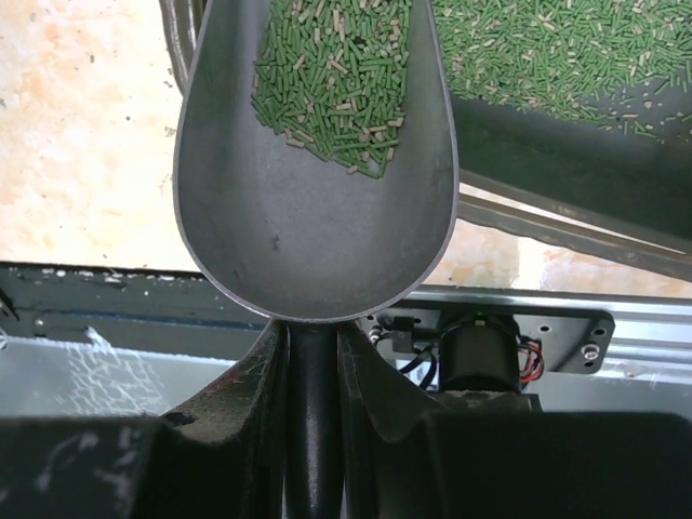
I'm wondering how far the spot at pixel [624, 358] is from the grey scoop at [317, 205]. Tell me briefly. About 36 cm apart.
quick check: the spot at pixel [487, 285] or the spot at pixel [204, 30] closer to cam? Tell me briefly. It's the spot at pixel [204, 30].
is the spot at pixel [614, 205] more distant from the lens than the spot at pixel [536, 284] No
